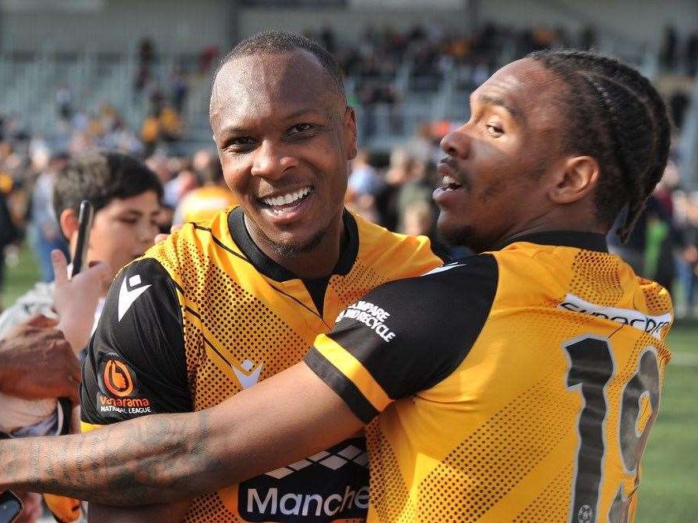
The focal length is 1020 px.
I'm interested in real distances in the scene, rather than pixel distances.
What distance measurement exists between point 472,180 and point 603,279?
0.39 m

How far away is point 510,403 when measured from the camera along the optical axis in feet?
6.89

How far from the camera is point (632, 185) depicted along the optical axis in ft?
7.88

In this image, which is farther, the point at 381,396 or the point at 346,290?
the point at 346,290

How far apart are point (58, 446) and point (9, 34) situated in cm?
3373

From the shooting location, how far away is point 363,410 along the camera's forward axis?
209 cm

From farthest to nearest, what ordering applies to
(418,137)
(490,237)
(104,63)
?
(104,63)
(418,137)
(490,237)

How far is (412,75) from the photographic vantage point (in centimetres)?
3027

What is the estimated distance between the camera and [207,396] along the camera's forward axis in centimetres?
229

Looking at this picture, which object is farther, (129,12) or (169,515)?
(129,12)

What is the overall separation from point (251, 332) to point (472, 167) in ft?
2.14

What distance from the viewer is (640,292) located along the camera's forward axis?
2.39m

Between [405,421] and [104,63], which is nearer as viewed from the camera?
[405,421]

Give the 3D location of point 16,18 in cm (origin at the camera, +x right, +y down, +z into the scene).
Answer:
(-1087, -796, 3330)

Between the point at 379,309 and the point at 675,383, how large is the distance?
8181mm

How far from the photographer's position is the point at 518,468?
2119mm

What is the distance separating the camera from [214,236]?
2.47 meters

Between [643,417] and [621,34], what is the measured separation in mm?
33584

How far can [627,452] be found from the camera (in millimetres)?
2309

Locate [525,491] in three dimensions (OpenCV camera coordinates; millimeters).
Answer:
(368, 479, 2121)

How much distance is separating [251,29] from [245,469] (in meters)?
32.3

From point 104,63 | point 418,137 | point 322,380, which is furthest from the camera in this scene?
point 104,63

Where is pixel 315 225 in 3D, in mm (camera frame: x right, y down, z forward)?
(-81, -86, 2445)
